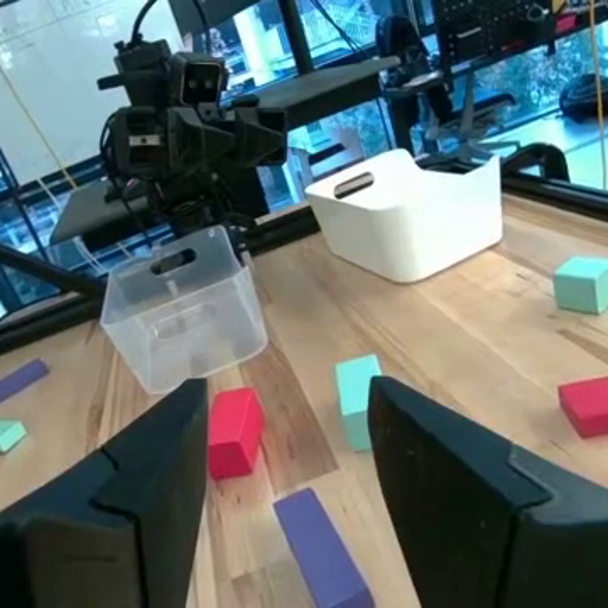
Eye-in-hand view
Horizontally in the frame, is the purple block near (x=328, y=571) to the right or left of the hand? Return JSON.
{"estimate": "right"}
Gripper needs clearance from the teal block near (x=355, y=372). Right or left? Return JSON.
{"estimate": "left"}
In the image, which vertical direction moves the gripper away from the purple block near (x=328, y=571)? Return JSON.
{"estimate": "up"}
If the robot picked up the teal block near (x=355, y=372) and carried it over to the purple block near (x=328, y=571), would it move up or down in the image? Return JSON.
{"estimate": "down"}
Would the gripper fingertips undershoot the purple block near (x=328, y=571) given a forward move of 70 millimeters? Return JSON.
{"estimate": true}
